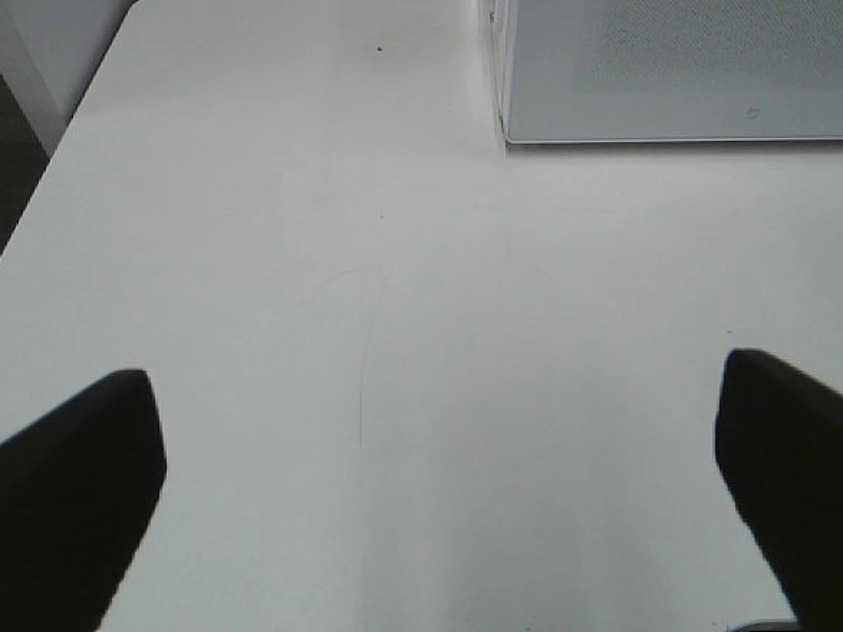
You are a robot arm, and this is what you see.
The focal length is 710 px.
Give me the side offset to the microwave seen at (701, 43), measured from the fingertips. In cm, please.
right: 18

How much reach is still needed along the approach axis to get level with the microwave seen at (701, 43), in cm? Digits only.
39

